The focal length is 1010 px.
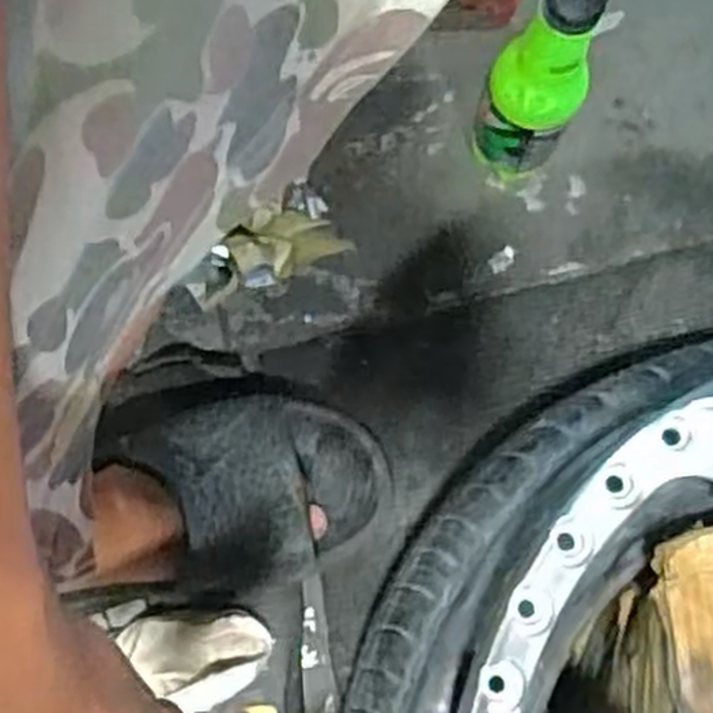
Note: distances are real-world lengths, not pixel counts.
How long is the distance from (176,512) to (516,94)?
32.8 cm

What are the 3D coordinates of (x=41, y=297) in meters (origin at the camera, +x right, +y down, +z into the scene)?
(-0.073, -0.014, 0.230)

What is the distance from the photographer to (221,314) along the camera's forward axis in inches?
26.81

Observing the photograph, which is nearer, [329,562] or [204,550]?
[204,550]

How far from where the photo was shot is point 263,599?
63.4 centimetres

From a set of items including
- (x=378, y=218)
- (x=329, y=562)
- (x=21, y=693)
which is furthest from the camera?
(x=378, y=218)

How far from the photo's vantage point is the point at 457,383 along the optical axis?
2.201 ft

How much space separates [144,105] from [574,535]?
11.10 inches

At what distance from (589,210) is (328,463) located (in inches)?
9.83

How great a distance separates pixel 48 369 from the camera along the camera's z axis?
0.260m

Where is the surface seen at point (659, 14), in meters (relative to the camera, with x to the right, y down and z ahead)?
(0.212, -0.240, 0.716)

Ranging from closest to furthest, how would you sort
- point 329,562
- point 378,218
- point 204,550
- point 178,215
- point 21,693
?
point 21,693 → point 178,215 → point 204,550 → point 329,562 → point 378,218

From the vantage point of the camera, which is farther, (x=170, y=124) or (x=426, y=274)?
(x=426, y=274)

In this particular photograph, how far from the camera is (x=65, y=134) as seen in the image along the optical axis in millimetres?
222

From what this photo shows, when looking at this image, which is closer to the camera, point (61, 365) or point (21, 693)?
point (21, 693)

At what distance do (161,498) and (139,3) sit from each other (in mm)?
390

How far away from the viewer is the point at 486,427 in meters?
0.667

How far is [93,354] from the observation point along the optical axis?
28.7 cm

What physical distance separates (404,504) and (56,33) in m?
0.475

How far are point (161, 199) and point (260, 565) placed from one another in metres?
0.362

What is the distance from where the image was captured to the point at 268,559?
588mm

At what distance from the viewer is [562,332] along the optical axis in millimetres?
677

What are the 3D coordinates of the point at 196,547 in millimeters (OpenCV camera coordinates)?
(-90, 107, 564)
